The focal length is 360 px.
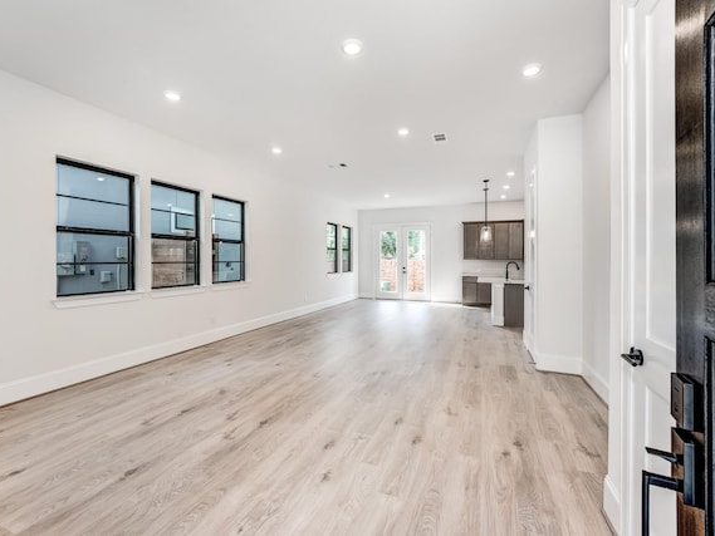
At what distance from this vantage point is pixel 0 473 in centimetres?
206

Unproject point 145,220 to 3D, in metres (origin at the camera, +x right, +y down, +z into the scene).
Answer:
(-2.52, -0.57, 4.24)

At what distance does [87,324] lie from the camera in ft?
12.0

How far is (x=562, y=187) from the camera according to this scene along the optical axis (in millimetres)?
3846

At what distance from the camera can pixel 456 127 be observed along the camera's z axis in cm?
414

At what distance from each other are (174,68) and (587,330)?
4499mm

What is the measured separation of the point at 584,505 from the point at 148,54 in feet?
13.1

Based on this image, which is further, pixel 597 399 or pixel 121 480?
pixel 597 399

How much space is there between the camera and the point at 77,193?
3.65 m

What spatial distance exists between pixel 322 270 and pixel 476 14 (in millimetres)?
6796

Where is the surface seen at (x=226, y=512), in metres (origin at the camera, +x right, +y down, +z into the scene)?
(-0.64, 1.20, 1.75)

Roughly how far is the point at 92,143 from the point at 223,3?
2463 mm

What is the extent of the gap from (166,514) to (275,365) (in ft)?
7.94

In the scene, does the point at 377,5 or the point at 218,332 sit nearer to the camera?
the point at 377,5

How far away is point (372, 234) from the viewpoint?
35.6 feet

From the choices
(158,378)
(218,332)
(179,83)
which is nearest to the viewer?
(179,83)

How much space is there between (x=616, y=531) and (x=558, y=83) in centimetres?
320

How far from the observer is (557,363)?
13.0ft

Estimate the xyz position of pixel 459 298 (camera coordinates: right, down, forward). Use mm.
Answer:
(2804, 832, 9940)

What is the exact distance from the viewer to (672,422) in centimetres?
116

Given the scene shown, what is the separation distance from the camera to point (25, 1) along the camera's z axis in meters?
2.15

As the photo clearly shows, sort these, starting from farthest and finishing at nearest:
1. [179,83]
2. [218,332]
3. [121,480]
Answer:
[218,332] → [179,83] → [121,480]
